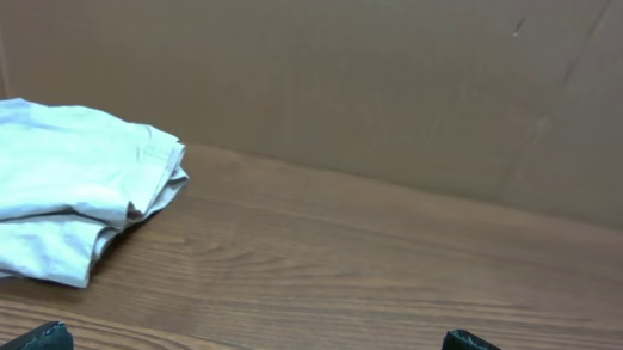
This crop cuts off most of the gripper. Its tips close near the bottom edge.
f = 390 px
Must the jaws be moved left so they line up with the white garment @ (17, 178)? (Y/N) Y
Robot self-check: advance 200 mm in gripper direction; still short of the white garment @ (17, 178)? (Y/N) Y
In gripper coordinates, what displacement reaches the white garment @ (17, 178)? 226 mm to the left, 62 mm down and 264 mm forward
